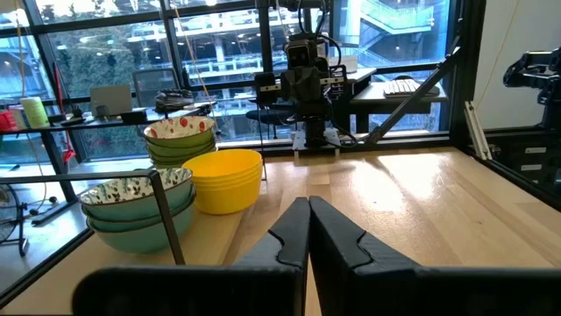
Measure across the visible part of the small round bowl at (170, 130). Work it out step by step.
True span ≈ 11.2 cm
Opposite edges: (144, 132), (212, 132)
Apparent span = 212 - 144 = 68 px
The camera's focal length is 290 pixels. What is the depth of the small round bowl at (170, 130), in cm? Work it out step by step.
Distance from the camera = focal length × true span / apparent span = 290 × 11.2 / 68 = 47.8 cm
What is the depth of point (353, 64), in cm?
142.0
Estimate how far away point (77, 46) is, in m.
3.109
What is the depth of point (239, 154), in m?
0.455
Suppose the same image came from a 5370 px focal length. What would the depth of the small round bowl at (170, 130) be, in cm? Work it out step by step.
Distance from the camera = focal length × true span / apparent span = 5370 × 11.2 / 68 = 884.5 cm
